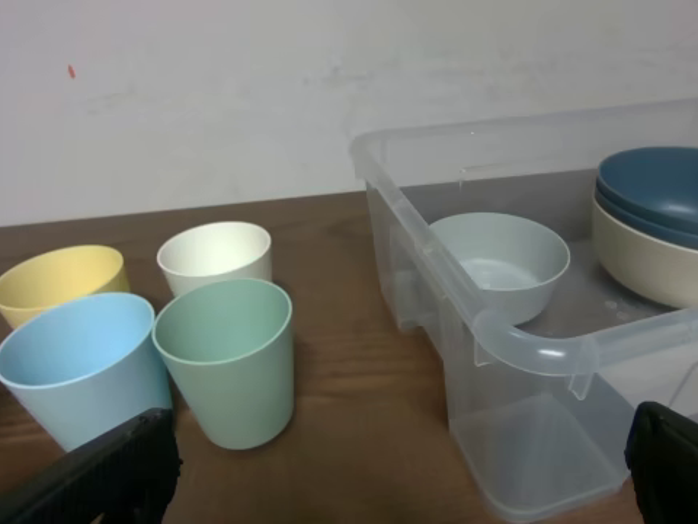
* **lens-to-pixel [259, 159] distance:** 59.1 cm
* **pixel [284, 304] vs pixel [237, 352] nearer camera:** pixel [284, 304]
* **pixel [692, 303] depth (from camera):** 33.4 cm
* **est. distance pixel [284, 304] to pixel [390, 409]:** 10.2 cm
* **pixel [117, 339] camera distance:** 30.9 cm
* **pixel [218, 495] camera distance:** 27.2 cm
